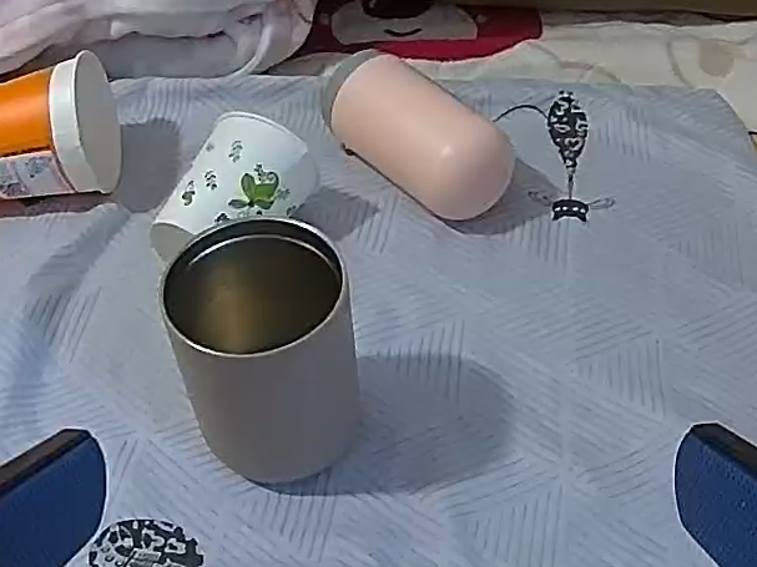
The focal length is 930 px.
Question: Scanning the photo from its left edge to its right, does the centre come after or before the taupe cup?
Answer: after

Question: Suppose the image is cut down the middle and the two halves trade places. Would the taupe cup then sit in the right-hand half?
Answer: yes

